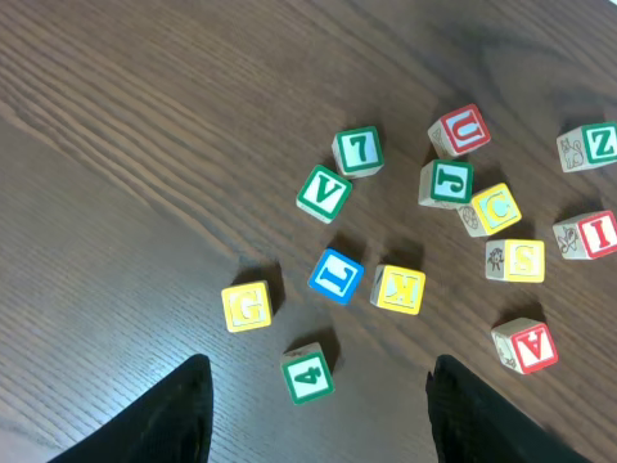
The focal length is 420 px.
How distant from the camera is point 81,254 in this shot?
0.31 meters

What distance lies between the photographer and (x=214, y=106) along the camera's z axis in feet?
1.07

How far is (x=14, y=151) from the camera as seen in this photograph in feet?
1.04

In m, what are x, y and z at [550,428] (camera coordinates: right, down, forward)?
(0.189, 0.154, 0.318)

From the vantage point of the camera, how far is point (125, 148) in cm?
32.0

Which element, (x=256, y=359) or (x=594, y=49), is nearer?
(x=256, y=359)

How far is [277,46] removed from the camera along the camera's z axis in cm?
33.0

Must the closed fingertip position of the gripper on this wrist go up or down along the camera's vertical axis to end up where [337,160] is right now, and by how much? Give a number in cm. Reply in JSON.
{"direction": "up", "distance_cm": 8.7}

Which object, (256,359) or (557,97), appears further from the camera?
(557,97)

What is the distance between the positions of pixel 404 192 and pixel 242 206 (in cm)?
12.6

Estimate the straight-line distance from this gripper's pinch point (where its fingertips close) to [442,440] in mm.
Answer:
30

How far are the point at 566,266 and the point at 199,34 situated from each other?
0.34 meters

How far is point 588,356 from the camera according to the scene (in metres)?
0.32

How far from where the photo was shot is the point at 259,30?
1.085 feet

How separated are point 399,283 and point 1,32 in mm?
355

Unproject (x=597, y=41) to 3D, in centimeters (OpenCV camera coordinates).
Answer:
(24.1, -15.9, 34.0)

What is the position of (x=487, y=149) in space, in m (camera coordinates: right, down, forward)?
(0.144, -0.065, 0.331)

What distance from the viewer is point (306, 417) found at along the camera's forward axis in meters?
0.31

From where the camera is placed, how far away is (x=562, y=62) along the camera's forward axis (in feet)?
1.11

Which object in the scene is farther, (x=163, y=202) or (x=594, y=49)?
(x=594, y=49)

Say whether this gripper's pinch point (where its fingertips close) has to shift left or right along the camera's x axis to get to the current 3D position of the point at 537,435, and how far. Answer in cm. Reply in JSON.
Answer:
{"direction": "right", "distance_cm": 3.3}

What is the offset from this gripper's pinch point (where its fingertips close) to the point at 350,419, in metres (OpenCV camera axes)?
(0.030, 0.109, 0.218)

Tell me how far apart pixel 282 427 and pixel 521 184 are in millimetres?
266

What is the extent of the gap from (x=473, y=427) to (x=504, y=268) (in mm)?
252

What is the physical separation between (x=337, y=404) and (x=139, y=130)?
0.26 meters
